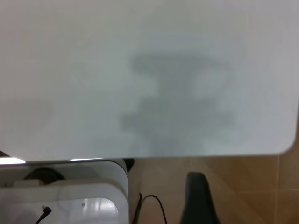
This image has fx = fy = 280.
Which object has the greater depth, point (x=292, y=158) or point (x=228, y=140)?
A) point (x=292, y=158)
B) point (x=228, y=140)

A)

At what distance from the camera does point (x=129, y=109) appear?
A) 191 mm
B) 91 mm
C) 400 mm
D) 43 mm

C)

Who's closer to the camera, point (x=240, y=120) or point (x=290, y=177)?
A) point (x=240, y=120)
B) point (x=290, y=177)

A)

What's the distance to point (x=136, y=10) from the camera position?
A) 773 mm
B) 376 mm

B)

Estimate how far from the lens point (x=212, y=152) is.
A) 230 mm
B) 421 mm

B)

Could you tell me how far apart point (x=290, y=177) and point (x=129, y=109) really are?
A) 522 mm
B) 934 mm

B)

